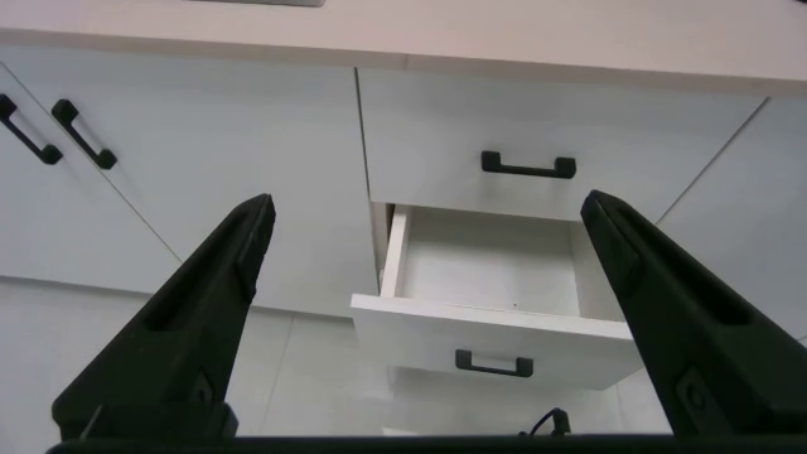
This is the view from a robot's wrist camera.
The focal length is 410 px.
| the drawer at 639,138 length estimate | 13.5 in. |
